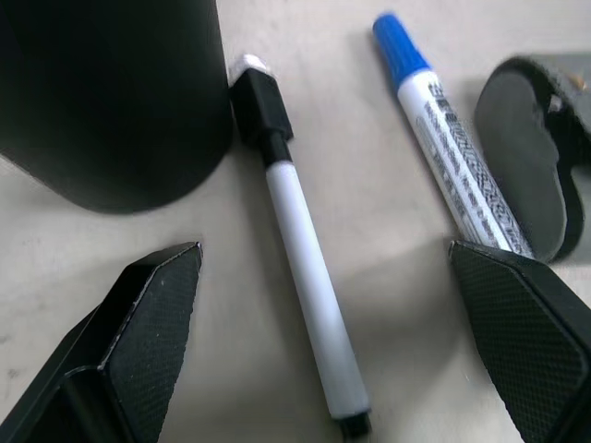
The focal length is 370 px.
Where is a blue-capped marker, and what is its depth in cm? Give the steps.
Position in the image: (478, 208)
Edges: (424, 153), (464, 132)
Apparent size = √((464 − 424)² + (153 − 132)²) = 45 px
Actual size ≈ 1.3 cm
Distance = focal length × actual size / apparent size = 370 × 1.3 / 45 = 10.7 cm
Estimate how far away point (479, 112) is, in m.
0.120
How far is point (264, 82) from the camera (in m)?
0.113
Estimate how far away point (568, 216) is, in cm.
8.9
